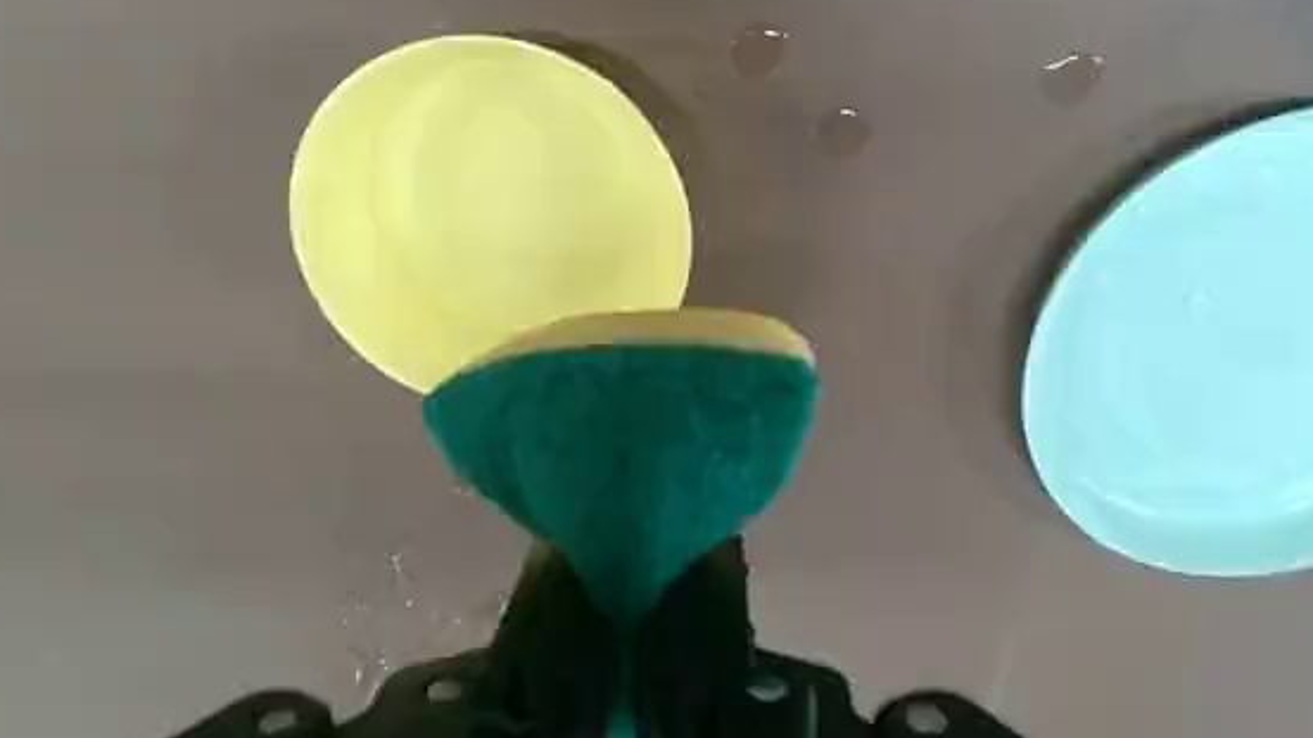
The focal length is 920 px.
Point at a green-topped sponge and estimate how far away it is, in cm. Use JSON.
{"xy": [637, 435], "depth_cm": 12.7}
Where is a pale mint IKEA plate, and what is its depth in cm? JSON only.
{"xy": [1235, 392], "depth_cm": 33.7}
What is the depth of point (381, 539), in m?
0.38
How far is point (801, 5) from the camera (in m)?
0.29
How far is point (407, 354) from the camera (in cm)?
29.6
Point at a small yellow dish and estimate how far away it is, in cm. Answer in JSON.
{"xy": [485, 193], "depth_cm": 30.7}
